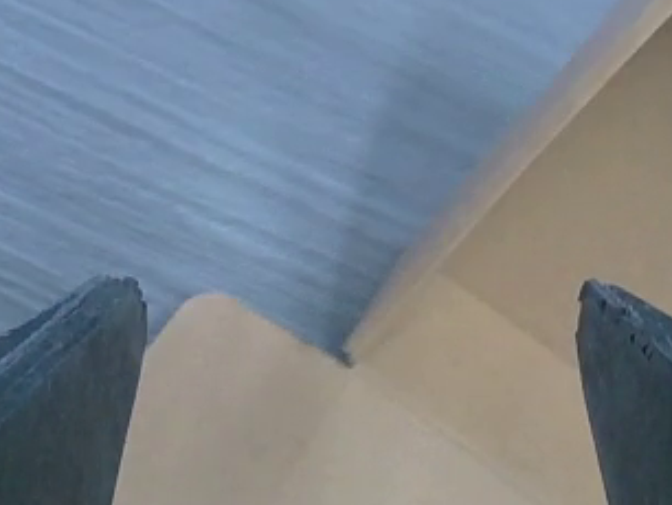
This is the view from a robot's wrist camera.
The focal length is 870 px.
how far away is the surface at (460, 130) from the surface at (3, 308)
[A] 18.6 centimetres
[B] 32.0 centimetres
A
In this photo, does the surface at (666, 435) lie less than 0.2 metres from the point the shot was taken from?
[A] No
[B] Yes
B
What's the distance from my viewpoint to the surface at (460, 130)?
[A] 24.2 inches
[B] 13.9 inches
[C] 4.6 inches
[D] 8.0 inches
B
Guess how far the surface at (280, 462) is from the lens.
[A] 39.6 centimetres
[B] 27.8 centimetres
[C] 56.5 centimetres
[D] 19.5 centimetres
B
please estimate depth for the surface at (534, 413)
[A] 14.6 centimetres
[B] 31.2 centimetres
B
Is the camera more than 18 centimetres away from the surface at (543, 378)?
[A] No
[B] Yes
B
